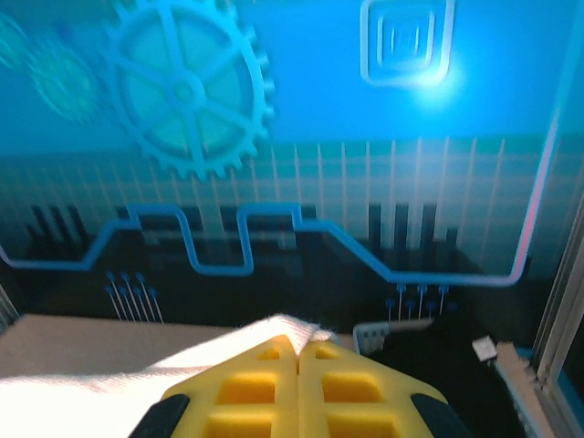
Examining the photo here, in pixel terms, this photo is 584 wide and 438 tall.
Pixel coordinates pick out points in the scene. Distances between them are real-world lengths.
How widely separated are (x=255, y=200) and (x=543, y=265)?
19.28 inches

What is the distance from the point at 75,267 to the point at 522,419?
86.4cm

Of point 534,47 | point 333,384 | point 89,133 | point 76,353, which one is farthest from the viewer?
point 76,353

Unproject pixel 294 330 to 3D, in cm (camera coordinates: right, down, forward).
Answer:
(0.0, 2.9, 9.4)

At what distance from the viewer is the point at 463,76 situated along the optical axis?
0.470m

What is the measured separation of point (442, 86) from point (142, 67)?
1.446ft

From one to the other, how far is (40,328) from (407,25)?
96.7cm

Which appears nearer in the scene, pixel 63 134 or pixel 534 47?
pixel 534 47

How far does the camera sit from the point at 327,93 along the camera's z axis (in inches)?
20.26

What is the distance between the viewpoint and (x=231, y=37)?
0.502m

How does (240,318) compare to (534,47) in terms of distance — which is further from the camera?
(240,318)

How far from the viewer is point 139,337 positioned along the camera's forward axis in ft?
2.545

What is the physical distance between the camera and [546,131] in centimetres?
48.2

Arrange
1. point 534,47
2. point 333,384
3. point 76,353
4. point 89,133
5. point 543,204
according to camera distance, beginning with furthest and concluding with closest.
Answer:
point 76,353, point 89,133, point 543,204, point 534,47, point 333,384

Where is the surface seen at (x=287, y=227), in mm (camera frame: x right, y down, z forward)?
(-10, 9, 635)

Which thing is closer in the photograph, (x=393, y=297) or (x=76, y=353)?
(x=393, y=297)

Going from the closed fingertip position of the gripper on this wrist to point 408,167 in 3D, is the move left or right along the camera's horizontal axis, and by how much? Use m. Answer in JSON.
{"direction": "right", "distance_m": 0.174}

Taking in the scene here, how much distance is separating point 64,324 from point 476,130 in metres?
0.938

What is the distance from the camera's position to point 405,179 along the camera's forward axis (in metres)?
0.553

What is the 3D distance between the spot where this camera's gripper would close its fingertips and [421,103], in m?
0.484

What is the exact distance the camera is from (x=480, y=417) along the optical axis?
1.586 feet

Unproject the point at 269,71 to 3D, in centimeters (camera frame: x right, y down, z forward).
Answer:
(-3.4, -21.8, 51.4)

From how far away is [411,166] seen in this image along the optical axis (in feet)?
1.776

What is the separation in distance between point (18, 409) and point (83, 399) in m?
0.059

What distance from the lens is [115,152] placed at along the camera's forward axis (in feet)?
2.051

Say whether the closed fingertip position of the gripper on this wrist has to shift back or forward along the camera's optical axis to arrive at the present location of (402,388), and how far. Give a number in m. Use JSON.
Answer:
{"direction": "back", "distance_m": 0.028}

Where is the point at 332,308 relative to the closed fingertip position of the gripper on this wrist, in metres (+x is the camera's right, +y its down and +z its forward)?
(0.076, 0.135, 0.611)
